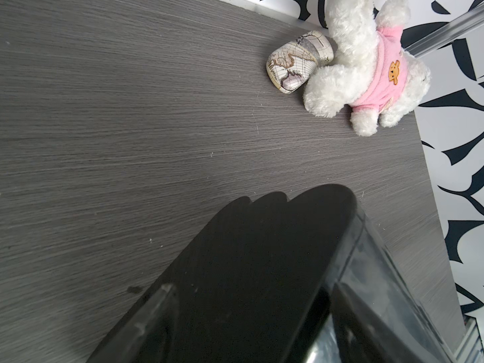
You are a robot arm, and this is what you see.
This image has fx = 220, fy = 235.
Question: Which side of the image centre is crowded by the white plush toy, right or left?
Answer: right

Question: For someone facing the lens head-on, which arm, right or left, would have to reach across their body to touch the white plush toy?
Answer: right

Question: Nudging the patterned roll sideways with fingers on its right side in the camera's view: toward the gripper or away from the gripper?
Answer: toward the gripper

